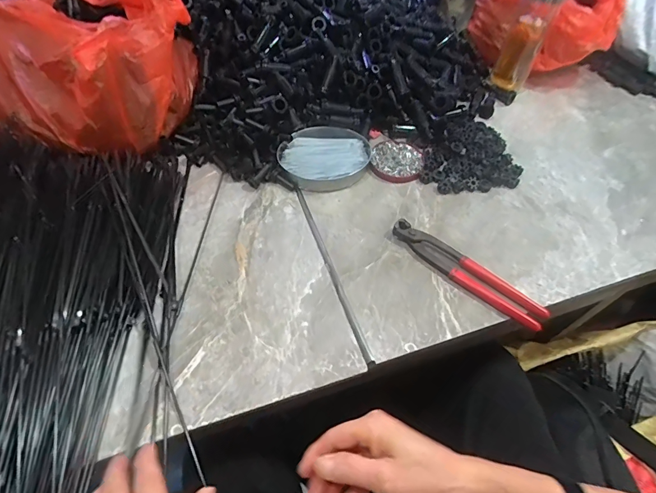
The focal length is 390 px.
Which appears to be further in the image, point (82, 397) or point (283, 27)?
point (283, 27)

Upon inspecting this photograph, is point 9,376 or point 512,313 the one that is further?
point 512,313

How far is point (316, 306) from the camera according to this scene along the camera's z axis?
446mm

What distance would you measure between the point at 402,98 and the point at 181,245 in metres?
0.40

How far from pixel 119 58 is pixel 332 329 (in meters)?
0.41

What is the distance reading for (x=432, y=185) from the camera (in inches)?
22.22

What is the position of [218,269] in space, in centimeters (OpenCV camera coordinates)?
(-13.0, 2.7, 46.5)

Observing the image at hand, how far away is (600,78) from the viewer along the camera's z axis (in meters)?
0.75

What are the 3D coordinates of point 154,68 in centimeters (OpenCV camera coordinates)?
(-22.3, -22.8, 50.3)

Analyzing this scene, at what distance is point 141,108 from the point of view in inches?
20.17

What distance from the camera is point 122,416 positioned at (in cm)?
36.4

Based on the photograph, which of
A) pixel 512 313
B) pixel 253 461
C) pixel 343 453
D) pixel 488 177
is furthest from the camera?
pixel 488 177

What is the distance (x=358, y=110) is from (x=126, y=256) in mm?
375

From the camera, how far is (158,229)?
47.5 cm

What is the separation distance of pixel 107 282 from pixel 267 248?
17.9 centimetres

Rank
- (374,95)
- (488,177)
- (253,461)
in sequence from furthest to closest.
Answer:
(374,95)
(488,177)
(253,461)

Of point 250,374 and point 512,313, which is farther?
point 512,313

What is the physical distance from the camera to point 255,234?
501 mm

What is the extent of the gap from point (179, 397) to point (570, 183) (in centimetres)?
59.1

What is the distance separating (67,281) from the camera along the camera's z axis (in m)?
0.40

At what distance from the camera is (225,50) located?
608 millimetres

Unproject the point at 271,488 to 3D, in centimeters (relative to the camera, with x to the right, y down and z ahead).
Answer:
(-7.0, 29.9, 48.5)

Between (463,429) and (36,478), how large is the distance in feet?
1.70
